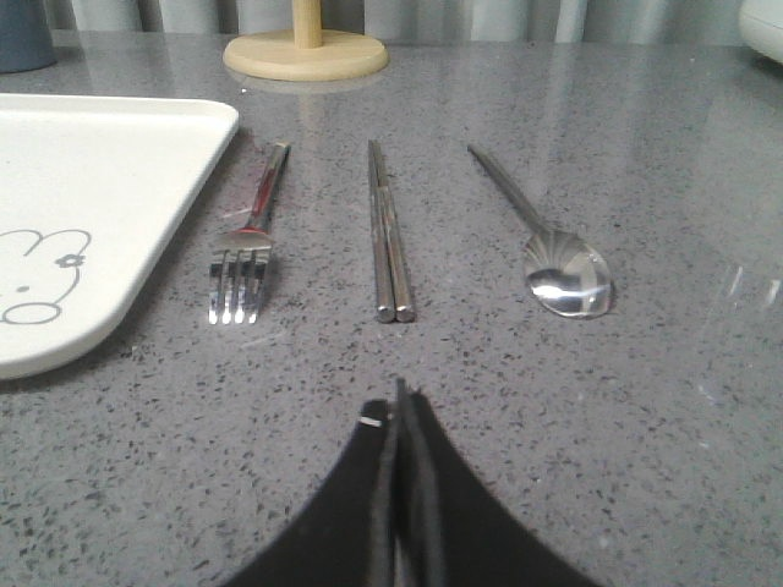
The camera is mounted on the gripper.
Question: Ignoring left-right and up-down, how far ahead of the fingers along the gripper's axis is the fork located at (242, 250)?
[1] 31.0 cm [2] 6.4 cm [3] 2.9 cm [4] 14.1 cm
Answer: [4]

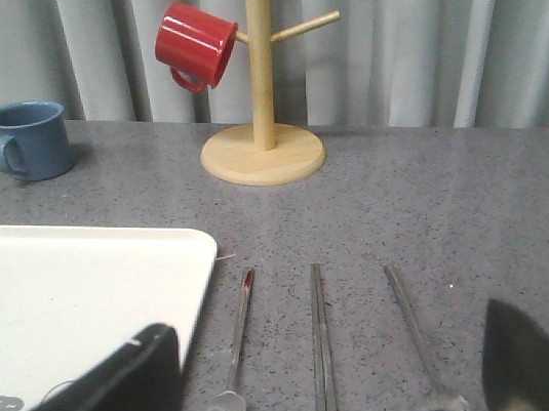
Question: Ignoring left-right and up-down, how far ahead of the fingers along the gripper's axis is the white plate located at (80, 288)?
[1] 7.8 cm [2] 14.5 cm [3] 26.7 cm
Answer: [3]

